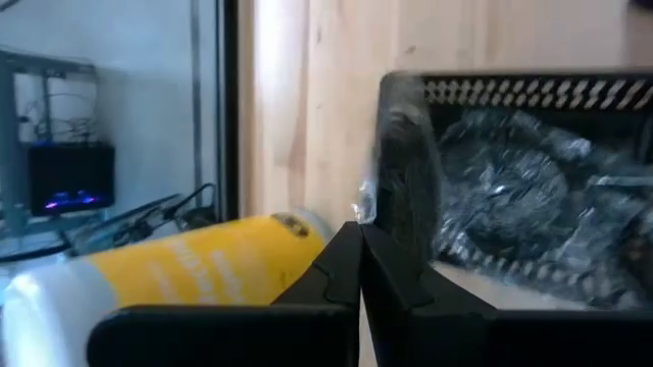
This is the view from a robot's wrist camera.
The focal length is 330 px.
**Answer this for the image: point (149, 284) closer to the camera than point (150, 172)?**
yes

**Need depth of the basket located at (531, 91) from the camera. Answer in inches.**
The camera is 6.9 in from the basket located at (531, 91).

**Find the distance between point (97, 79) and the camera. Answer in inches.**
It's roughly 99.0 in from the lens.

**Distance of point (267, 262) relative to the basket located at (531, 91)? Answer in inches.**
About 8.0 in, straight-line.

